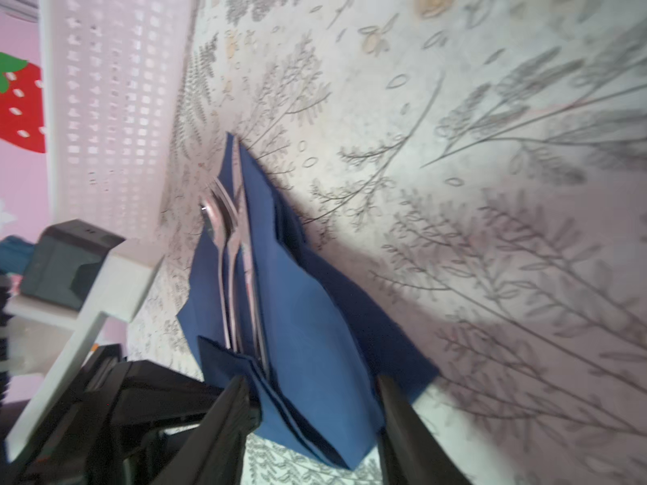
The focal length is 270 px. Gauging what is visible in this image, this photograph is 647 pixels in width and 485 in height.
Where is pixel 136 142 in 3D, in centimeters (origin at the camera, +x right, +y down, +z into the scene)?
(-19.6, -9.8, 27.4)

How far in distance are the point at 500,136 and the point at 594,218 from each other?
0.031 meters

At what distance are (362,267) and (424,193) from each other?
0.132ft

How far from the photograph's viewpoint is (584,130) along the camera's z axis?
7.2 cm

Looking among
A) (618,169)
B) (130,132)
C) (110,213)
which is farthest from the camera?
(110,213)

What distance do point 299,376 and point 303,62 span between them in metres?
0.161

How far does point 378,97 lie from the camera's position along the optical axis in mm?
114

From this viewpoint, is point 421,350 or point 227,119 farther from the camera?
point 227,119

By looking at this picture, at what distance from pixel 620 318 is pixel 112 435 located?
0.192 metres

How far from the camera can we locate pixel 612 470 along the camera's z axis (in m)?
0.072

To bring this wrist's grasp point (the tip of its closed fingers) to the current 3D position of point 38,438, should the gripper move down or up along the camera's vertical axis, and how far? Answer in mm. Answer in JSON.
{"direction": "down", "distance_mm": 30}

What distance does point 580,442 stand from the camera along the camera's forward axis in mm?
76

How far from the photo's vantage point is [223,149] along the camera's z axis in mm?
217

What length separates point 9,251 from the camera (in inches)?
4.39

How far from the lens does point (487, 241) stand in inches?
3.49

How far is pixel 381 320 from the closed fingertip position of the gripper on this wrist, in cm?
4.0

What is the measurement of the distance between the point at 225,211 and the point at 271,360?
0.350 feet

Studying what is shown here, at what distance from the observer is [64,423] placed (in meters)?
0.118

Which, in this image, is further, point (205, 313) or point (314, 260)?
point (205, 313)

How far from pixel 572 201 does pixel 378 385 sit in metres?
0.075

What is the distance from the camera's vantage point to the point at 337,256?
5.30 inches

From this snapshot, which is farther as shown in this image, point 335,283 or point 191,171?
point 191,171

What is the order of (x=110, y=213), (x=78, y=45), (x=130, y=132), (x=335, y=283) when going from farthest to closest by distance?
1. (x=110, y=213)
2. (x=130, y=132)
3. (x=78, y=45)
4. (x=335, y=283)

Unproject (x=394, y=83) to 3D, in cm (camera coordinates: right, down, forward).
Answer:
(2.8, -6.0, 10.9)

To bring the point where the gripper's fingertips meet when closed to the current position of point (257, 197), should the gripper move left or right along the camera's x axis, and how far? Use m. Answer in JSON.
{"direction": "left", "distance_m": 0.038}

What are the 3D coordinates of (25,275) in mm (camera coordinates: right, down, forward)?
(-126, 13, 110)

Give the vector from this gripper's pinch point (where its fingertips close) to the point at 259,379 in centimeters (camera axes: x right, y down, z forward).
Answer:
(-3.7, 3.4, 8.1)
